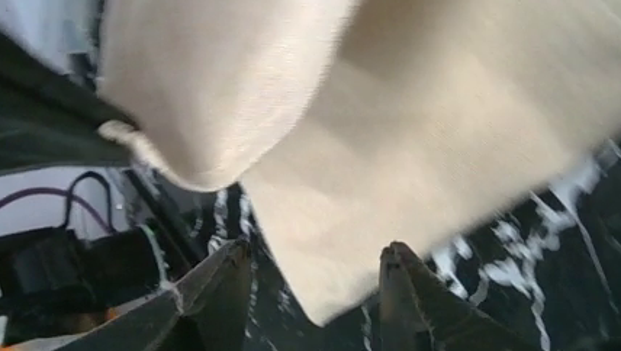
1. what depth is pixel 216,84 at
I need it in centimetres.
around 23.7 centimetres
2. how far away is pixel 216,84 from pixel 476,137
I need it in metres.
around 0.097 metres
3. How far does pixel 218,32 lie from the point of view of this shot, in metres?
around 0.236 metres
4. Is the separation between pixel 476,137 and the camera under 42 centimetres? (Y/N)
Y
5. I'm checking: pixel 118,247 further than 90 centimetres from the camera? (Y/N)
N
